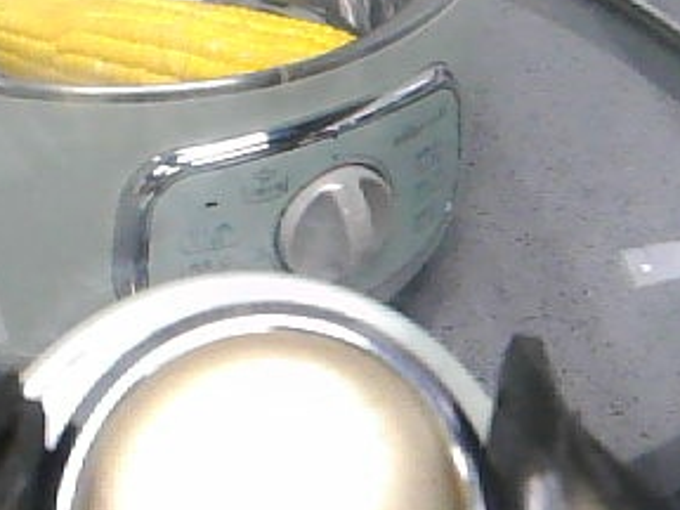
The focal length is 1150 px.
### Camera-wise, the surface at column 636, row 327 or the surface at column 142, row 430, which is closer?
That's the surface at column 142, row 430.

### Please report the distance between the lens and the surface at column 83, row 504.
10.7 centimeters.

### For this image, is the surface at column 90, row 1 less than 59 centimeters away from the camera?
yes

